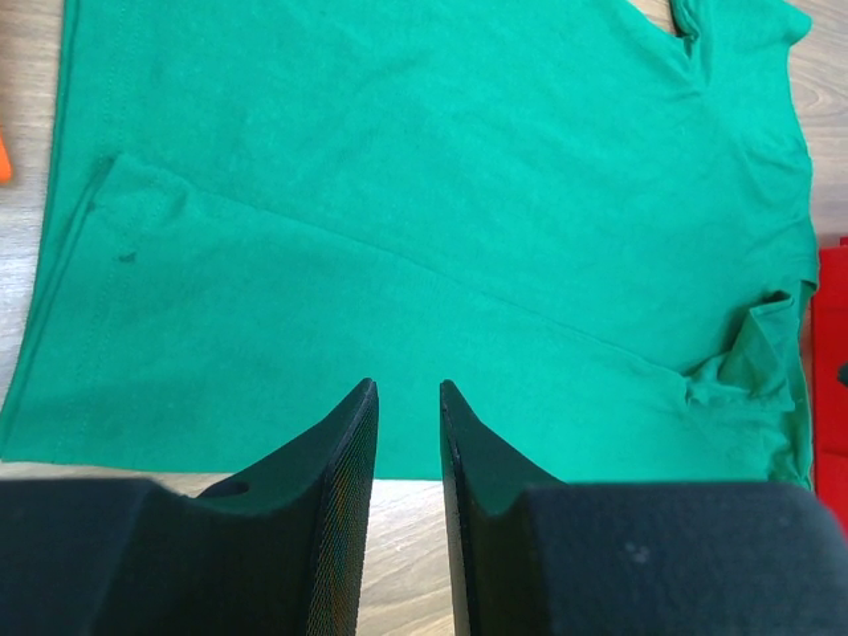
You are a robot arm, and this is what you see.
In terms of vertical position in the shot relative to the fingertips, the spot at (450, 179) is further up.
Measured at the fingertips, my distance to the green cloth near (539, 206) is 21.3 centimeters.
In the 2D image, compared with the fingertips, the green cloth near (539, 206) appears higher.
